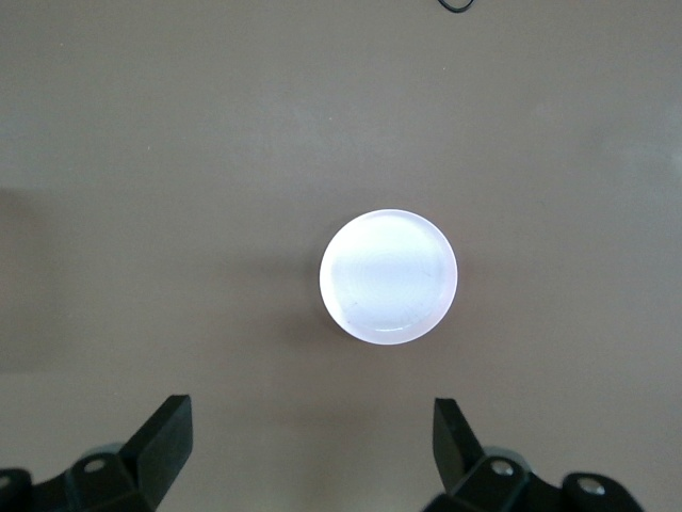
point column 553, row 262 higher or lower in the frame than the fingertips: higher
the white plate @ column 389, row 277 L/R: right
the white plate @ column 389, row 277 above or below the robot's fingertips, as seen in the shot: above
